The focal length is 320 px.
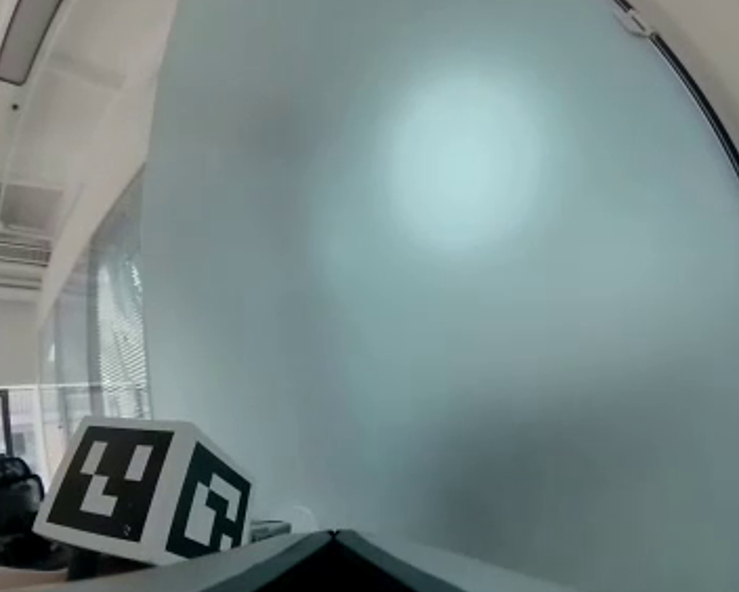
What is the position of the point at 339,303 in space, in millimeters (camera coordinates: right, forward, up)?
(-61, 640, -14)

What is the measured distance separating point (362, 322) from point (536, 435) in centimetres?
36.2

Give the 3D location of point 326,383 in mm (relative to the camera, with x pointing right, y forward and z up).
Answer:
(-86, 612, -172)

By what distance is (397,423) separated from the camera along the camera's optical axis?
531 millimetres

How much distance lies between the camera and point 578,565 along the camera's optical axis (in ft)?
1.092

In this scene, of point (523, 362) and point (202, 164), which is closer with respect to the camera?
point (523, 362)

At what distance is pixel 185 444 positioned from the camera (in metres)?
0.126

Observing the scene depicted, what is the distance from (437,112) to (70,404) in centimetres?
233.2

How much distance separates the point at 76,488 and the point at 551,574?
616 mm

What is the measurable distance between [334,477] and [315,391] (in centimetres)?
18.0

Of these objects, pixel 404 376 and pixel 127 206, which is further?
pixel 127 206

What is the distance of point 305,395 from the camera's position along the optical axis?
2.026 feet

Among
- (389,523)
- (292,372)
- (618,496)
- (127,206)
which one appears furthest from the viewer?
(127,206)

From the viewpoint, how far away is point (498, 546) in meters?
0.397

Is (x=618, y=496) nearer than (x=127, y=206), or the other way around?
(x=618, y=496)

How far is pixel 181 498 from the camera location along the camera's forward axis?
10.7 centimetres

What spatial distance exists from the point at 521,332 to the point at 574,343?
0.080 metres

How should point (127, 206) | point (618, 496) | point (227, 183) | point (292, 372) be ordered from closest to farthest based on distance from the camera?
point (618, 496) → point (292, 372) → point (227, 183) → point (127, 206)

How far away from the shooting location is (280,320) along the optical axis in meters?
0.690

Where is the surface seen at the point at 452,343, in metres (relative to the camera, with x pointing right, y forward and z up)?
(0.139, 0.520, -0.075)

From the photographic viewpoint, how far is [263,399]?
672mm

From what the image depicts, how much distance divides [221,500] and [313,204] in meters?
0.673

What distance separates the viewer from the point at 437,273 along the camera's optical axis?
1.832 feet
